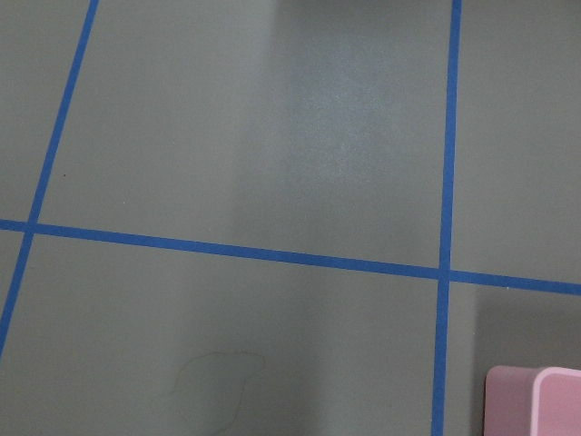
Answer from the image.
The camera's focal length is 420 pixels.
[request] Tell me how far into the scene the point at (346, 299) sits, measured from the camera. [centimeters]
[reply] 38.3
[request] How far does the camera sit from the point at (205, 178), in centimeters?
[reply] 41.6
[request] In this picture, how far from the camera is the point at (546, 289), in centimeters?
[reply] 37.5
